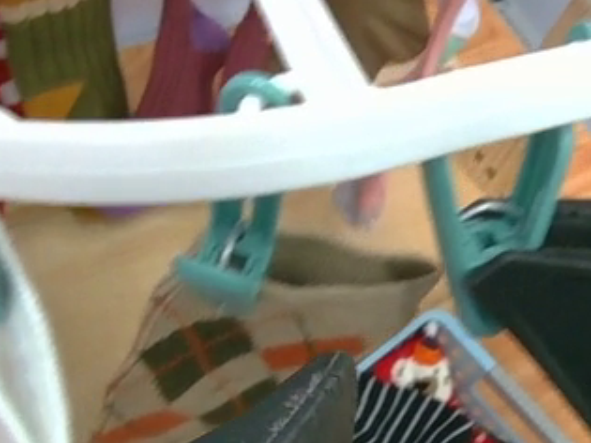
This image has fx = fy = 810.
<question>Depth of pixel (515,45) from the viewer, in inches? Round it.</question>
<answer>Depth: 36 inches.</answer>
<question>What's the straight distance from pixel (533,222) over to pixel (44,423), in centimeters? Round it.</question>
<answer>About 13 centimeters, straight-line.</answer>
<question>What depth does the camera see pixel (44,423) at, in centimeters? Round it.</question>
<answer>Looks like 22 centimeters.</answer>
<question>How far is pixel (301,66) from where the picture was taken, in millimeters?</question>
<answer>165 millimeters.</answer>
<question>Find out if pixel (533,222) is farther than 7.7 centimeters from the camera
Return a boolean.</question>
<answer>true</answer>
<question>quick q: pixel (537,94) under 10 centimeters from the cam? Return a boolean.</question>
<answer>false</answer>
